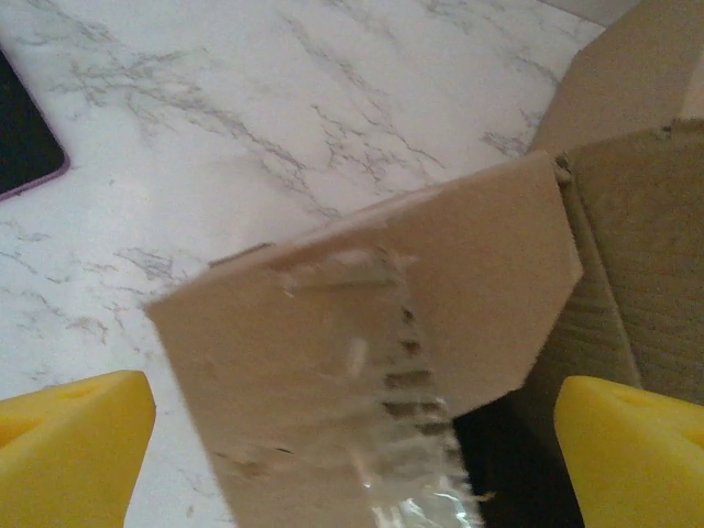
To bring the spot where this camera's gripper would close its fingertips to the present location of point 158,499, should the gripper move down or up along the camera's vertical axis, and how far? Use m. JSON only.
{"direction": "down", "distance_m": 0.124}

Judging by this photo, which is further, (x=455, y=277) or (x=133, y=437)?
(x=455, y=277)

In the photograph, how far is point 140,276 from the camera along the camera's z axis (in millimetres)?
295

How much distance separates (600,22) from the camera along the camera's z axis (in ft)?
1.47

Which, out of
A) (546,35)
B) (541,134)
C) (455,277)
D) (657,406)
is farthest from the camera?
(546,35)

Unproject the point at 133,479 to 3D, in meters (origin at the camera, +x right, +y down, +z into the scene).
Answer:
(-0.046, 0.046, 0.090)

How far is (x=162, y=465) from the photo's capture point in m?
0.28

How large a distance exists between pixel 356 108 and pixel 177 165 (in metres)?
0.15

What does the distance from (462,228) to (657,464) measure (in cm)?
7.8

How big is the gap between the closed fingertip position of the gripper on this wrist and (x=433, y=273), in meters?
0.05

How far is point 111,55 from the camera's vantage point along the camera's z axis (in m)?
0.31

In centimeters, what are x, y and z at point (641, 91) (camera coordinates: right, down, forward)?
(18.9, -11.0, 27.6)

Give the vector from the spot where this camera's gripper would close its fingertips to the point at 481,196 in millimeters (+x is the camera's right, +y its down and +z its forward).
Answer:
(39, -50, 35)

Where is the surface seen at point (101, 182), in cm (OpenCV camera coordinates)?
(-17.4, -5.6, 29.9)

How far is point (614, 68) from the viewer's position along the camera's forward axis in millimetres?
328

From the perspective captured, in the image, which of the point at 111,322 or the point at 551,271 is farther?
the point at 111,322

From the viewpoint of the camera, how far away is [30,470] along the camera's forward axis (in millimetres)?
61

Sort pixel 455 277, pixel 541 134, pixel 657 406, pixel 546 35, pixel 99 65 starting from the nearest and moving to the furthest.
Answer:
1. pixel 657 406
2. pixel 455 277
3. pixel 99 65
4. pixel 541 134
5. pixel 546 35

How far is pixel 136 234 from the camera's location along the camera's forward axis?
29.9 cm

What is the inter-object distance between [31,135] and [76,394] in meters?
0.28

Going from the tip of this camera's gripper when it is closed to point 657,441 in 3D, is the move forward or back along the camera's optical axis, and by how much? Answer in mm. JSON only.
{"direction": "back", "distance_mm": 30}

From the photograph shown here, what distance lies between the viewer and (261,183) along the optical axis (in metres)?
0.33

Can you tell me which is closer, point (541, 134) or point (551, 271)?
point (551, 271)

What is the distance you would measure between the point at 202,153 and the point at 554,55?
0.35 metres

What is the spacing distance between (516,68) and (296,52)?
8.36 inches

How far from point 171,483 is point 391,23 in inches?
15.86

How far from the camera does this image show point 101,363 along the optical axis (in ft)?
0.92
